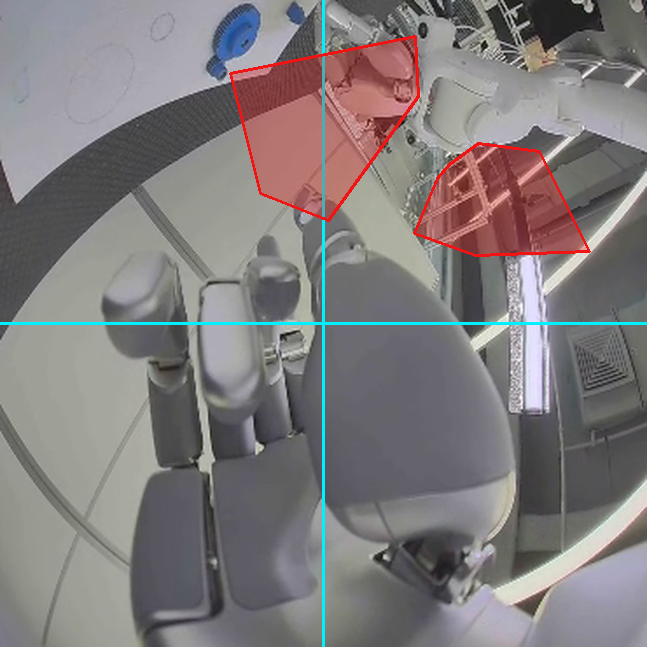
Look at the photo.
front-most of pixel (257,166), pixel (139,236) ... pixel (139,236)
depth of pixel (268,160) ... 109.6 centimetres
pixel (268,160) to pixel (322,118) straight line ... 50.8 centimetres
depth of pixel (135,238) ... 70.8 centimetres
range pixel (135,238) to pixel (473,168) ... 186.7 centimetres
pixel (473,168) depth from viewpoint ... 121.9 centimetres
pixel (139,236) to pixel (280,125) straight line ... 89.3 centimetres
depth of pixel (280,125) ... 112.9 centimetres
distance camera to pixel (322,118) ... 128.6 centimetres
